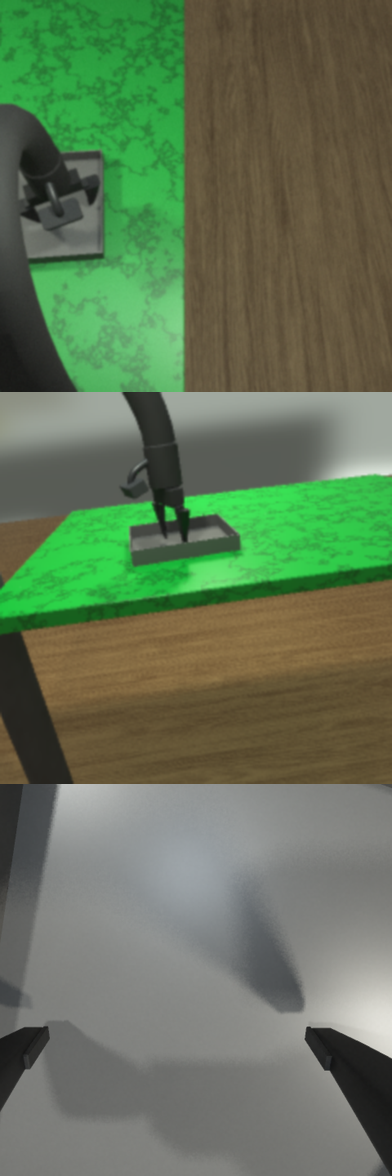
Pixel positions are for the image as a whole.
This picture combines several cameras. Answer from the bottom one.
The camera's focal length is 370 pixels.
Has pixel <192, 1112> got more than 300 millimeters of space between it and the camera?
No

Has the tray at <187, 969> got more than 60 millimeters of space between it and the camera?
Yes

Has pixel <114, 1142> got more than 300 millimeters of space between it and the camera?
No

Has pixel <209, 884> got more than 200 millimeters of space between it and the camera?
No

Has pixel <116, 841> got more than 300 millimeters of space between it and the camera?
No

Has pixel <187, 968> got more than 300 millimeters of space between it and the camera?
No

